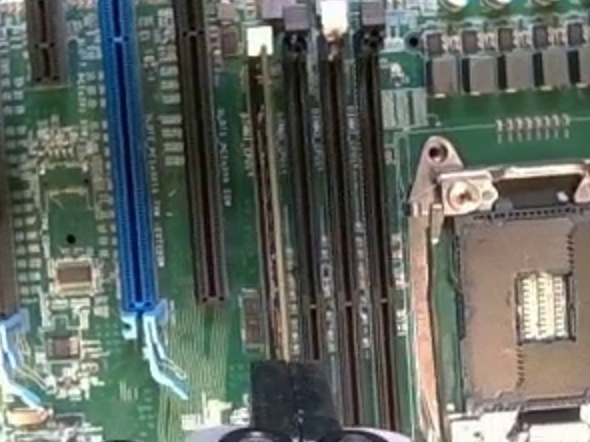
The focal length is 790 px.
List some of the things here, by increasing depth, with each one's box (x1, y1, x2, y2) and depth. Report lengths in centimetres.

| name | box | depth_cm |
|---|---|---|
| black expansion slot | [318, 36, 370, 426] | 22.0 |
| black ram slot | [284, 32, 328, 360] | 22.0 |
| black expansion slot | [356, 4, 404, 430] | 22.1 |
| black ram slot | [246, 54, 290, 358] | 22.4 |

